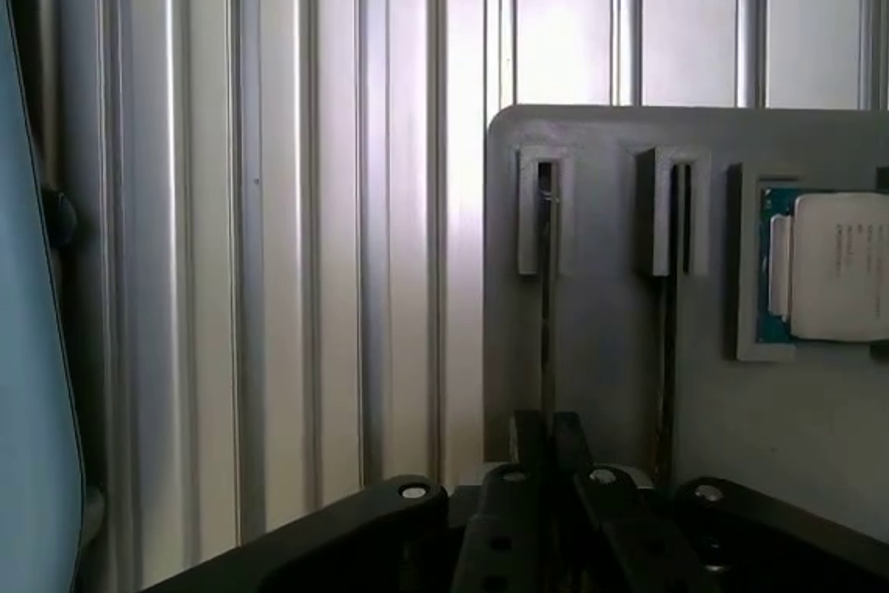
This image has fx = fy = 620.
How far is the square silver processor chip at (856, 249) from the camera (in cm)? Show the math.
True size: about 4.2 cm
Opposite edges: (853, 340), (859, 192)
Apparent size = sqrt((859 - 853)^2 + (340 - 192)^2) = 148 px
Depth = focal length * true size / apparent size = 620 * 4.2 / 148 = 17.6 cm
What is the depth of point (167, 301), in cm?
19.3
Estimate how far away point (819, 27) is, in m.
0.193
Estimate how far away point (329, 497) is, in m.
0.196
